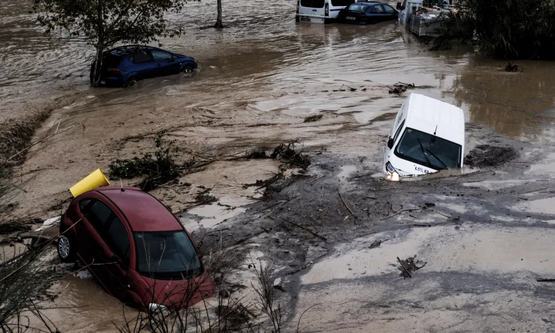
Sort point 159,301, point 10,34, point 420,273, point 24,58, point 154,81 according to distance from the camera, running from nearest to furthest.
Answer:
point 159,301 → point 420,273 → point 154,81 → point 24,58 → point 10,34

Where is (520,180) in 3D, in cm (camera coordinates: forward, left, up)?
(1114, -464, -27)

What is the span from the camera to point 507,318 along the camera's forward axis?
23.6 ft

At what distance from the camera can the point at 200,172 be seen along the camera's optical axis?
40.4ft

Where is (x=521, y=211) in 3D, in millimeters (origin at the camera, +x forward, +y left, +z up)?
(9898, -4139, -766)

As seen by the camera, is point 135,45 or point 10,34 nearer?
point 135,45

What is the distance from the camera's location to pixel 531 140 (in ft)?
45.3

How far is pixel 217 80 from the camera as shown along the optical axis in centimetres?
1994

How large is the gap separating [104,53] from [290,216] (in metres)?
11.7

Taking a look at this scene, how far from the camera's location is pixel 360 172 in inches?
464

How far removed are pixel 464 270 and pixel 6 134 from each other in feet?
36.8

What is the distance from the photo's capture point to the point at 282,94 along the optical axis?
1806 centimetres

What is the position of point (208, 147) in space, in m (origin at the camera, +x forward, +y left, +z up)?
(13.80, 1.62, 0.44)

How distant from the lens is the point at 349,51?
2433cm

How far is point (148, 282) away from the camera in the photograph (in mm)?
7160

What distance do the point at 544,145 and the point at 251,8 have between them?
84.5 feet

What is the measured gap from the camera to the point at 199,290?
5.85m

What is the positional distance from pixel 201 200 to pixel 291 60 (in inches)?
515

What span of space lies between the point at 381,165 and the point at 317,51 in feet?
43.0

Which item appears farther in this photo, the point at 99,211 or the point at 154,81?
the point at 154,81

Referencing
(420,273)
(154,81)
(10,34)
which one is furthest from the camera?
(10,34)

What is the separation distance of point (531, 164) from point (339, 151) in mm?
4028

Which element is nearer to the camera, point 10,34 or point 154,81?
point 154,81
